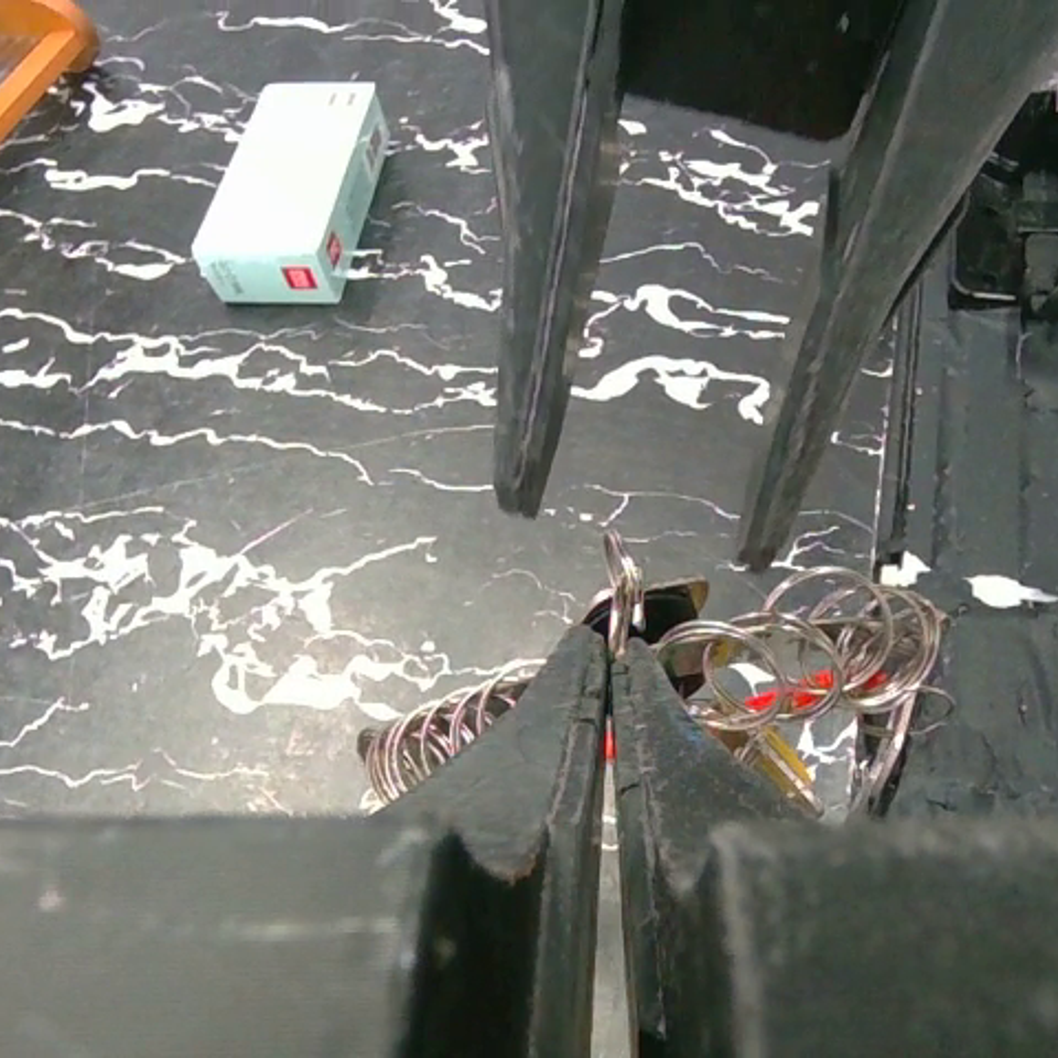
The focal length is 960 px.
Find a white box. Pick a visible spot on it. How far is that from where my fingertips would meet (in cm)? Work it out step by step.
Where the fingertips would meet: at (606, 652), depth ≈ 14.9 cm
White box: at (278, 232), depth ≈ 39.9 cm
Forward = object depth − fingertip depth = 39.9 − 14.9 = 25.0 cm
Right of the fingertips ≈ -14.2 cm
Down from the fingertips ≈ -14.6 cm
Total distance = √(forward² + right² + down²) = √(25.0² + (-14.2)² + (-14.6)²) = 32.2 cm
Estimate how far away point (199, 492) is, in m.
0.37
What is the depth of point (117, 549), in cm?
35.8
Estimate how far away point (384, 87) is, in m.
0.50
